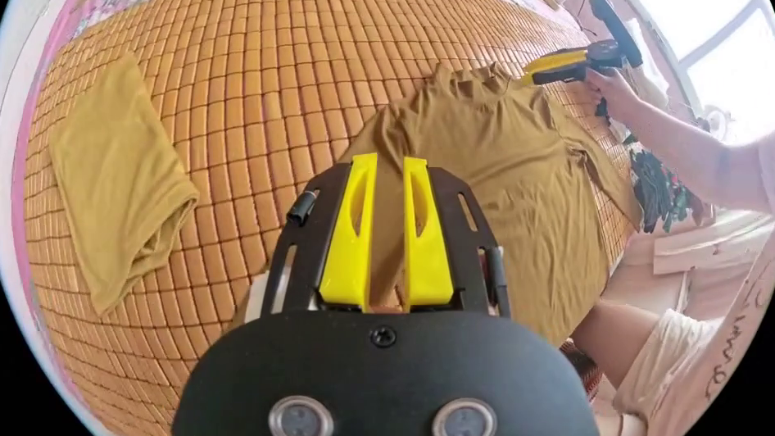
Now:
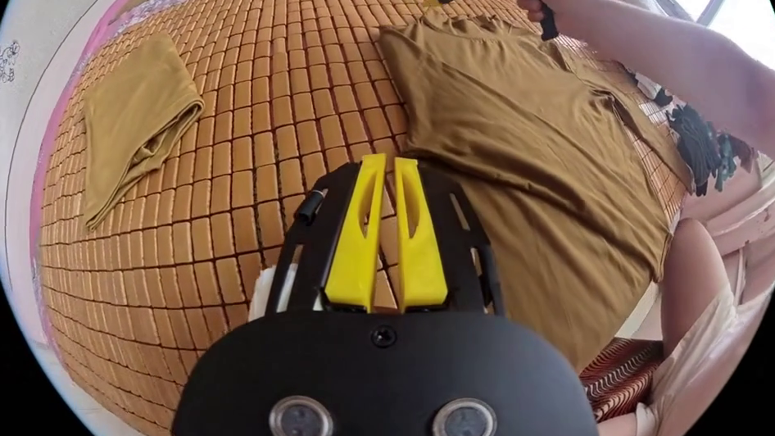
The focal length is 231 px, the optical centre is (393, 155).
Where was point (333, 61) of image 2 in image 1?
[335, 138]
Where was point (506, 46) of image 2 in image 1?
[504, 107]
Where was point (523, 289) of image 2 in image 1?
hidden
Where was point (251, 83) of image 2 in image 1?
[248, 161]
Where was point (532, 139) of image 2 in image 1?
[511, 217]
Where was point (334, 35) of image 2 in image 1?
[335, 94]
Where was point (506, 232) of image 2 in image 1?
hidden
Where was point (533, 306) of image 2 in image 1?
hidden
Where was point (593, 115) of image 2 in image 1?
[566, 176]
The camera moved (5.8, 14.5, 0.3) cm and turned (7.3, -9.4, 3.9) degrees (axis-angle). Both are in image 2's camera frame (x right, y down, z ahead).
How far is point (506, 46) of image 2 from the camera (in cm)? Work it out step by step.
In image 1: (504, 107)
Lens distortion: too large to triangulate
Depth ≈ 38.2 cm
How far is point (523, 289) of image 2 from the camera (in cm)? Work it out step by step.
In image 1: hidden, so can't triangulate
Depth ≈ 19.1 cm
